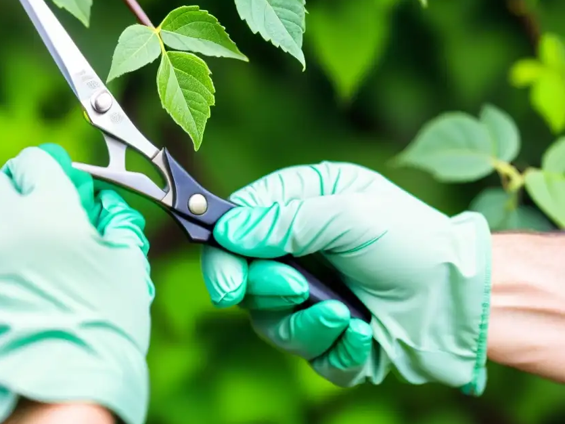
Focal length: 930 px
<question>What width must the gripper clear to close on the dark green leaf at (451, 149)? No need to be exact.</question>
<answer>4 centimeters</answer>
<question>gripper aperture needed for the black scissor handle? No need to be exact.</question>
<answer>2 centimeters</answer>
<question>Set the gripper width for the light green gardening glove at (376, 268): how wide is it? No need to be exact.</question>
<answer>10 centimeters</answer>
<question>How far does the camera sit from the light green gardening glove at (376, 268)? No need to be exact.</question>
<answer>47 centimeters</answer>
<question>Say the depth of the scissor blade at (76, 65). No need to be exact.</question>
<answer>42 centimeters</answer>
